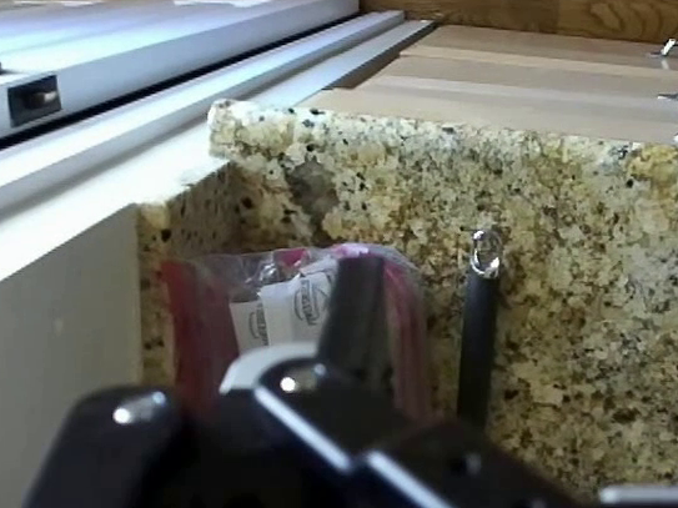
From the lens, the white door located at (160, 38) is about 90.0 cm away.
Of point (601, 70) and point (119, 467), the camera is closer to point (119, 467).
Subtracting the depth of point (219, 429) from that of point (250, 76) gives 78.2 cm.
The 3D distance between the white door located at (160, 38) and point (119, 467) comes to 84.2 cm.
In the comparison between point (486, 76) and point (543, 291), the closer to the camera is point (543, 291).
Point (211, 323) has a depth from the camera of 57.2 cm.
